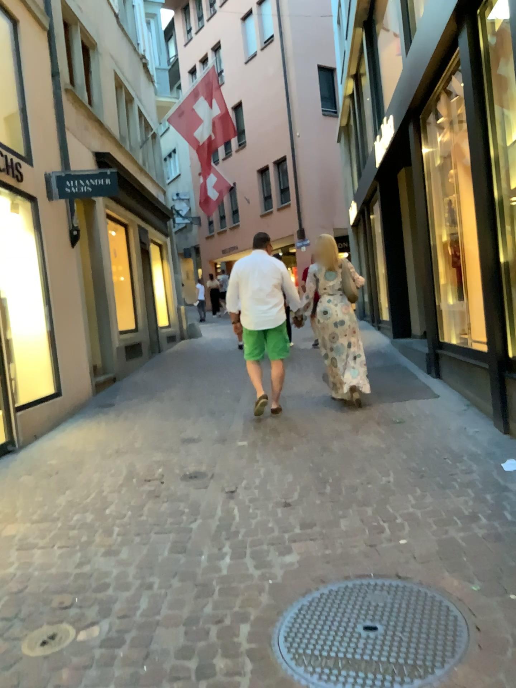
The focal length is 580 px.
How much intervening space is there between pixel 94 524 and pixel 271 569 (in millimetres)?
1236

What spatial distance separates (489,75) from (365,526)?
3.25 meters

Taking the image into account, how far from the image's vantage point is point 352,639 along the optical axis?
2076 millimetres

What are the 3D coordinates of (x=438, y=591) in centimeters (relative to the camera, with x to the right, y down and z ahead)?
(72, 102, 230)

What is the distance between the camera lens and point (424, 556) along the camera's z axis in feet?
8.45

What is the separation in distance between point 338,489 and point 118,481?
5.18ft

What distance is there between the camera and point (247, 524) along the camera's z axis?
3172mm

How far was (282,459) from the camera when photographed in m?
4.24

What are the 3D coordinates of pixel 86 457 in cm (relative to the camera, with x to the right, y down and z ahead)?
(-139, 98, 469)

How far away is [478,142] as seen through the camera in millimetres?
4109

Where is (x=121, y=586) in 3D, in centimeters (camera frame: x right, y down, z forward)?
(-62, 114, 264)

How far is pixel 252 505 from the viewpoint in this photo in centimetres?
343

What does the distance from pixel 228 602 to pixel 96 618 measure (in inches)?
21.7

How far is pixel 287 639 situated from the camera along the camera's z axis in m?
2.10

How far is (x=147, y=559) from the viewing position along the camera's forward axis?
9.44 feet

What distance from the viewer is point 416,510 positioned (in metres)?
3.05
